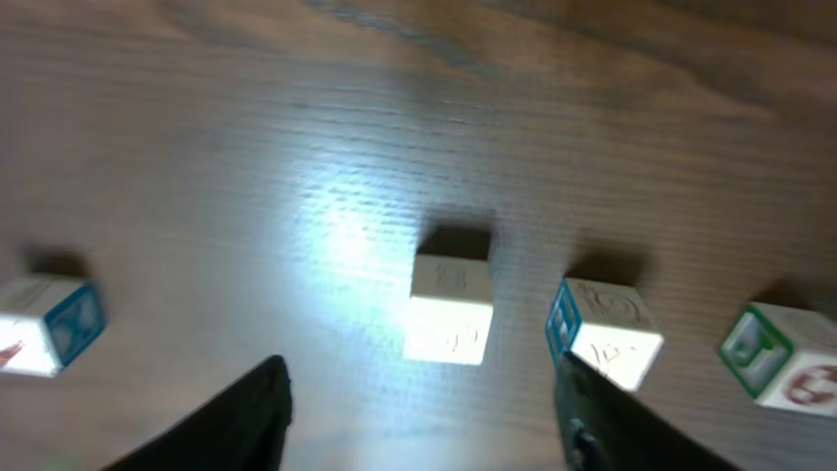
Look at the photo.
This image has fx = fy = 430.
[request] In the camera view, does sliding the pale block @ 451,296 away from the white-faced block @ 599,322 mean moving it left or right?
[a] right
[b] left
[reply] b
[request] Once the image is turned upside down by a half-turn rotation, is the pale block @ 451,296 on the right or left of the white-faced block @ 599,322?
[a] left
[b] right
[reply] b
